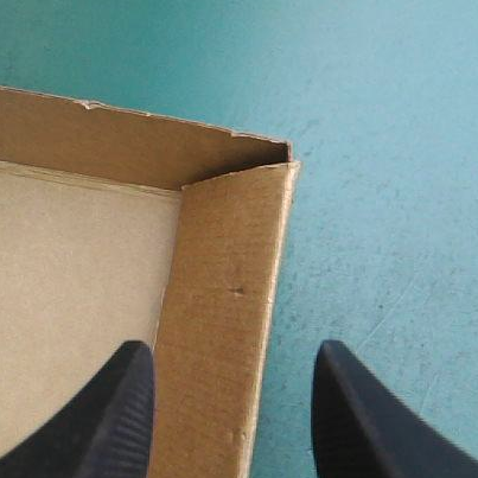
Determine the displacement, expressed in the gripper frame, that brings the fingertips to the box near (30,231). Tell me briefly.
You'd move 0.11 m left, 0.05 m down and 0.21 m forward.

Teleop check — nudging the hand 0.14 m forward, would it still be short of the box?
yes

